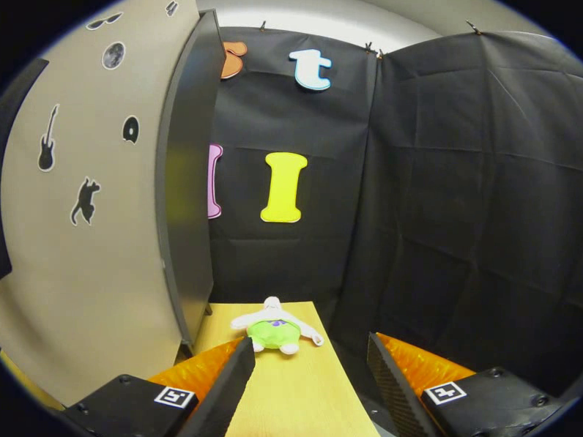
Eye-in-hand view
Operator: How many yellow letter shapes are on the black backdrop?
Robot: There is one yellow letter shape on the backdrop.
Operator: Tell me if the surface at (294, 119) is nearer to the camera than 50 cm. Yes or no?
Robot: No.
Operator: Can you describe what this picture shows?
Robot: A gripper reaches toward a white and green soft toy on a wooden surface, with black sheeting hung behind it and a pale panel with stickers on the left.
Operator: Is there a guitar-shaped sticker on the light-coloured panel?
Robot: Yes, there is a guitar-shaped sticker on the panel.
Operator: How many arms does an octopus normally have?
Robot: An octopus normally has eight arms.
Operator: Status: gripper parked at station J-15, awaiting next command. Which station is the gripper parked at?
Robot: The gripper is parked at station J-15.
